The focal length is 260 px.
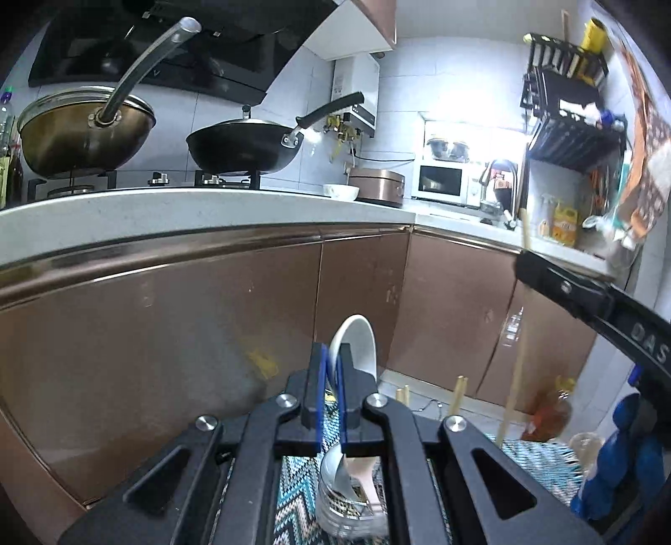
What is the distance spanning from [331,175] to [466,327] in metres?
1.067

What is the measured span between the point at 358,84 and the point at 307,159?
0.553 m

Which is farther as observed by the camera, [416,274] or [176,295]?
[416,274]

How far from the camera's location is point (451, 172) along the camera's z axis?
50.14 inches

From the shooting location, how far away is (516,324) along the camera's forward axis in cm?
79.7

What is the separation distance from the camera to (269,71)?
2.228 feet

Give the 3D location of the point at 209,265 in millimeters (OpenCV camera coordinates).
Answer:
(-149, -21, 289)

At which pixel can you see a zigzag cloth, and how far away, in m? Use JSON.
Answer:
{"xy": [296, 494], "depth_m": 0.243}

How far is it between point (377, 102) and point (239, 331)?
1725mm

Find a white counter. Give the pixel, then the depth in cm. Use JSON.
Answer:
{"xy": [168, 210], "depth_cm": 21.9}

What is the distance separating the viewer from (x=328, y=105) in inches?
18.35

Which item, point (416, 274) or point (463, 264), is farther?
point (416, 274)

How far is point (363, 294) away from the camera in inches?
28.15

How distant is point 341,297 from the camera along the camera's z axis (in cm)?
60.3

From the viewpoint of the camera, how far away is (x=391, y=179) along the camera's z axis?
127.7 centimetres

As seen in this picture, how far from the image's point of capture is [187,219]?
0.792 feet

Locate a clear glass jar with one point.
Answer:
(347, 504)

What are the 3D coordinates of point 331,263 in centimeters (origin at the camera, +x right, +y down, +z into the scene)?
(-0.1, -4.0, 52.8)

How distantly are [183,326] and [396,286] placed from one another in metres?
0.810

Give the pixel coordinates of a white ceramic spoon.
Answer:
(355,343)

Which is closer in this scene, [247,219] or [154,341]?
[154,341]

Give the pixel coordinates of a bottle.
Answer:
[550,414]
